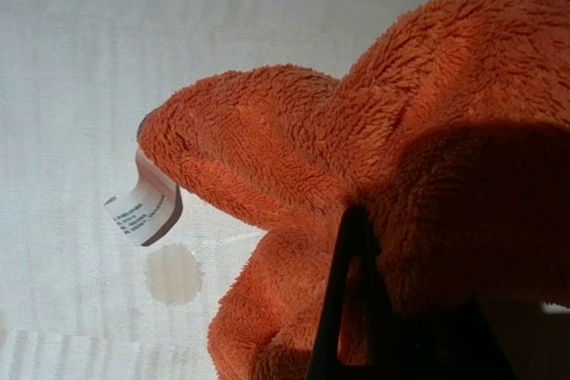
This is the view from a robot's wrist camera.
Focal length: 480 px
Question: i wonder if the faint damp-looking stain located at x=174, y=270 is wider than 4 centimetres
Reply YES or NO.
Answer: NO

